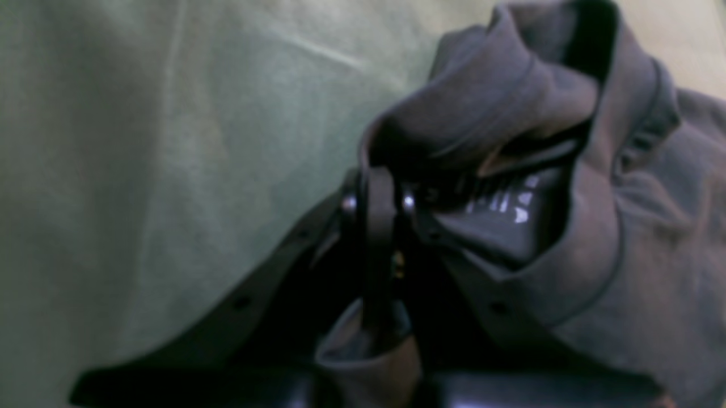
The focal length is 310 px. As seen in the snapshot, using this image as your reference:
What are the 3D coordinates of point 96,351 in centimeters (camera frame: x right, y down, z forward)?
(-7.9, 4.2, 8.8)

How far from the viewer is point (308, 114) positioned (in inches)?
4.77

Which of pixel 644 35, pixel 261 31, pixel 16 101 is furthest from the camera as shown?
pixel 644 35

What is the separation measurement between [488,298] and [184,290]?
0.09m

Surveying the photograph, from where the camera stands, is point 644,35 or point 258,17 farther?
point 644,35

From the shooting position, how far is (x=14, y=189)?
0.275 feet

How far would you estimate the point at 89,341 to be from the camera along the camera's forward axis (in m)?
0.09

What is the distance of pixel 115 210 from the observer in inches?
3.67

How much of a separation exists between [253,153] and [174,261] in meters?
0.04

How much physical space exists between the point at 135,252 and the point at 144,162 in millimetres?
29

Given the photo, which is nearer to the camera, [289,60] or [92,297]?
[92,297]

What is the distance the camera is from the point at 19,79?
0.293 ft

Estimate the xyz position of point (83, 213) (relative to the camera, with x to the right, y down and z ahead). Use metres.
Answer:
(-0.085, 0.002, 0.090)

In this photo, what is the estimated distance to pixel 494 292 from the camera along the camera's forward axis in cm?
6.9

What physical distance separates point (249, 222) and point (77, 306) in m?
0.05

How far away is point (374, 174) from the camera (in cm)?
10.2

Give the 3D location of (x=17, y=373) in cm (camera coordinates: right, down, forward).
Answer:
(-9.3, 4.4, 7.9)

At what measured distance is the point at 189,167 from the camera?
4.02 inches

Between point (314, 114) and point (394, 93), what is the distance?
0.126 ft

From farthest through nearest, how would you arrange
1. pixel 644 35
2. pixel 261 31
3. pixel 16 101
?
pixel 644 35 → pixel 261 31 → pixel 16 101

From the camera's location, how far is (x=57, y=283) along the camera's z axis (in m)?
0.09

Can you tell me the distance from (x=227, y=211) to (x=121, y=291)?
3.8cm

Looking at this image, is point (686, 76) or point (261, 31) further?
point (686, 76)
